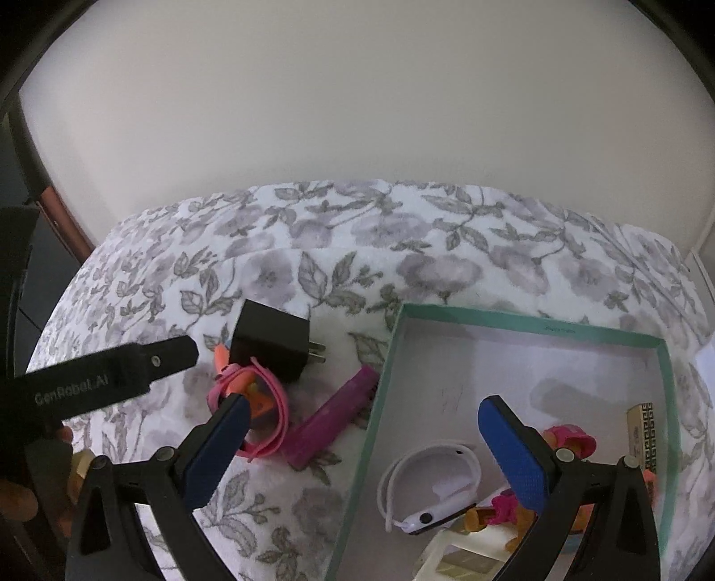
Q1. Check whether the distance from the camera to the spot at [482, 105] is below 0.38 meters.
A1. yes

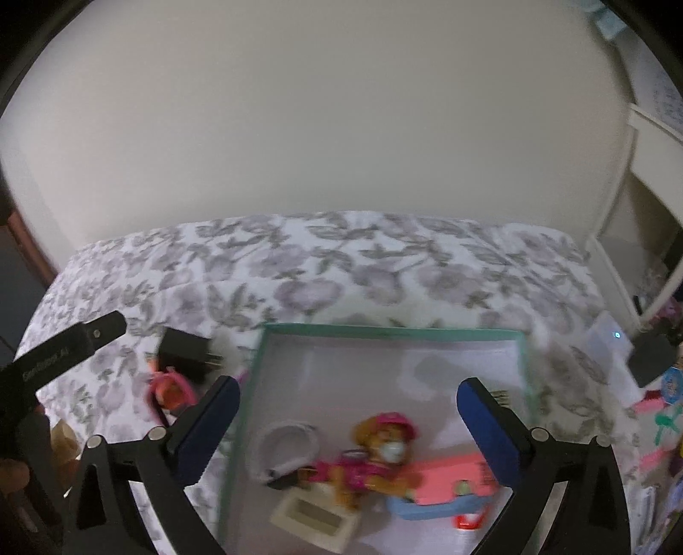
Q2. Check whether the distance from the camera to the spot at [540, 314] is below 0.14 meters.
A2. no

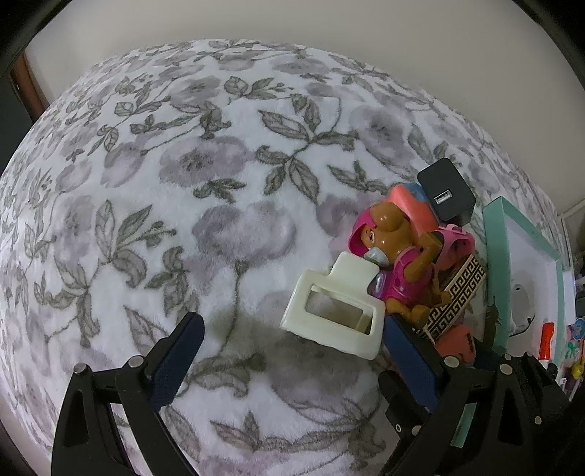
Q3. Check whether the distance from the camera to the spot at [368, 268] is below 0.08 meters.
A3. no

